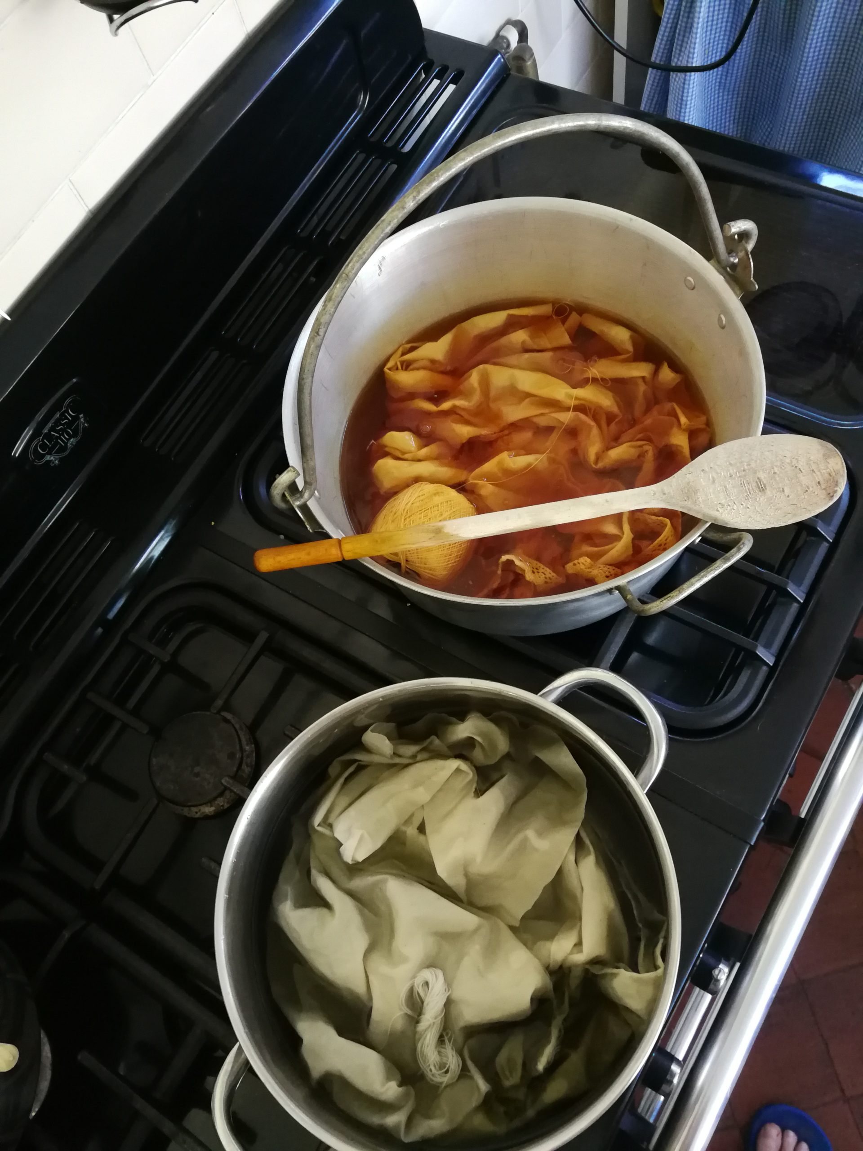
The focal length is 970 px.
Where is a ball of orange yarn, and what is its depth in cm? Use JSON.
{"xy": [427, 512], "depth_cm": 69.4}
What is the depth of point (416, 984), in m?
0.57
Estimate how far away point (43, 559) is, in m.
0.71
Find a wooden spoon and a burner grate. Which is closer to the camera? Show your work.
Wooden spoon: at (691, 490), depth ≈ 61.2 cm
Burner grate: at (655, 648), depth ≈ 70.8 cm
Depths: 61.2 < 70.8
Closer: wooden spoon
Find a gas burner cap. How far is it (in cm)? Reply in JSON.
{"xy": [202, 762], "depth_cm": 67.9}
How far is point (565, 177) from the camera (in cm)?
84.5
